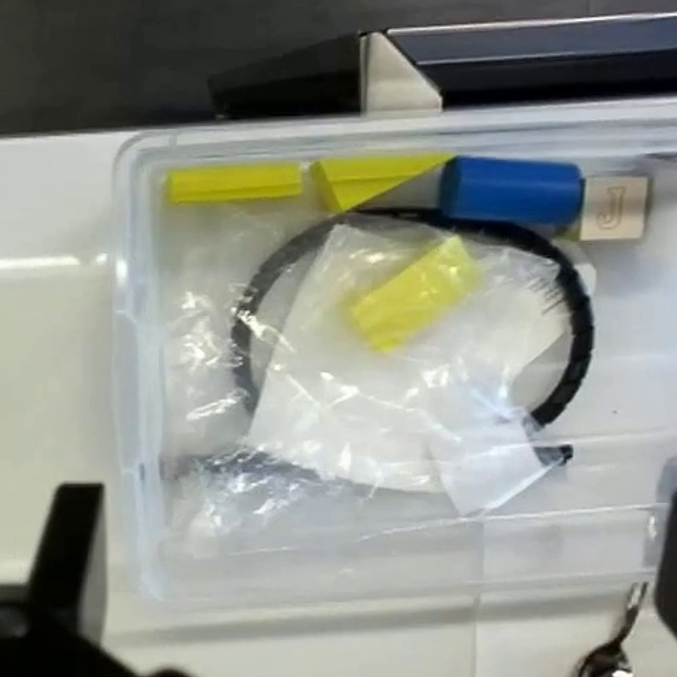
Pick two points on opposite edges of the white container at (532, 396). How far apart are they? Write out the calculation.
Actual size ~ 25.6 cm
Edges: (518, 109), (542, 590)
Size in the image = sqrt((542 - 518)**2 + (590 - 109)**2) = 482 px
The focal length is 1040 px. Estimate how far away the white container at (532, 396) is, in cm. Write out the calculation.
Depth = focal length * actual size / size in the image = 1040 * 25.6 / 482 = 55.2 cm
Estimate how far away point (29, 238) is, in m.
0.512
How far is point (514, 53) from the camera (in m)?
0.583
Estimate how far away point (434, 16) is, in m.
1.365
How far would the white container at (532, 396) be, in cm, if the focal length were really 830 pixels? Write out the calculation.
Depth = focal length * actual size / size in the image = 830 * 25.6 / 482 = 44.1 cm
